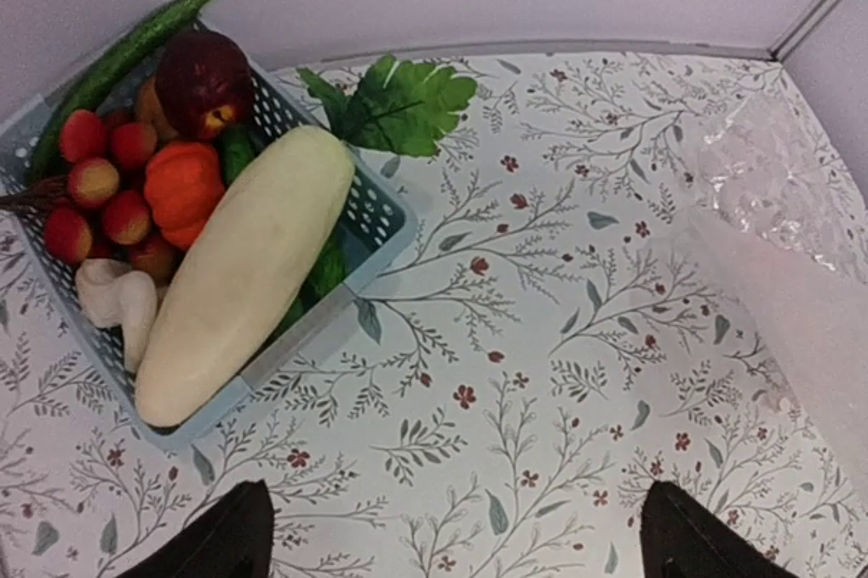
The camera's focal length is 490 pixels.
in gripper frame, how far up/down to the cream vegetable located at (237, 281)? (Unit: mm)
22 mm down.
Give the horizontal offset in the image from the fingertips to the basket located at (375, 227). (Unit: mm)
57 mm left.
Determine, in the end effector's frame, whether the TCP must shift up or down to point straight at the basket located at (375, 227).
Down.
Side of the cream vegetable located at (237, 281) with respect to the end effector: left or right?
Left.
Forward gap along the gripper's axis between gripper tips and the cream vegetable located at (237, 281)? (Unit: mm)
145 mm.
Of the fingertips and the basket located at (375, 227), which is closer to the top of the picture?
The basket located at (375, 227).
